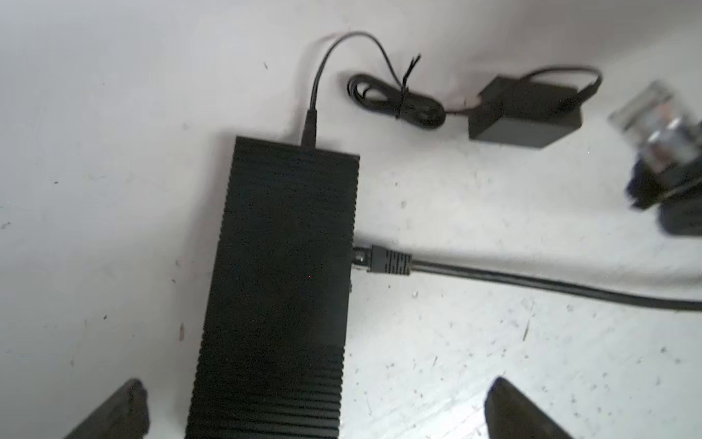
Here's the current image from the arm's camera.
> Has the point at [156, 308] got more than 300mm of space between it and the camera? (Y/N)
N
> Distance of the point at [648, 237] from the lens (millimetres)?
around 246mm
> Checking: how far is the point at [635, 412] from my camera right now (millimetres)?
around 222mm
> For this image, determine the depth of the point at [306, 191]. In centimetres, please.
around 17.4cm
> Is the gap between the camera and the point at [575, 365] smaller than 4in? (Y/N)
N
